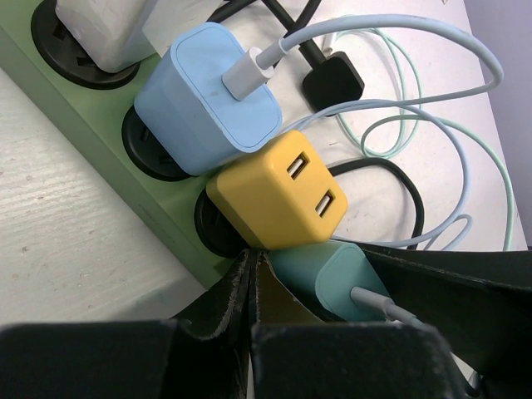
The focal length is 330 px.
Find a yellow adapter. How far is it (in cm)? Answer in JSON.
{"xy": [278, 194], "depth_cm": 11.2}
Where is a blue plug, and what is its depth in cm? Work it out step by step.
Position in the image: (205, 128)
Edge pixels: (168, 50), (240, 154)
Apparent size = √((240 − 168)² + (154 − 50)²) = 126 px
Real size ≈ 3.7 cm
Distance = focal length × real size / apparent size = 330 × 3.7 / 126 = 9.7 cm
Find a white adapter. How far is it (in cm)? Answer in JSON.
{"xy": [119, 32], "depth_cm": 10.4}
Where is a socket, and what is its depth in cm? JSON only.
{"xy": [87, 115], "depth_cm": 11.9}
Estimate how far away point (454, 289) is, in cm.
10.4
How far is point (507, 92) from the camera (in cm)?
52.2
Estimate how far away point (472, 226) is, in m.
0.386
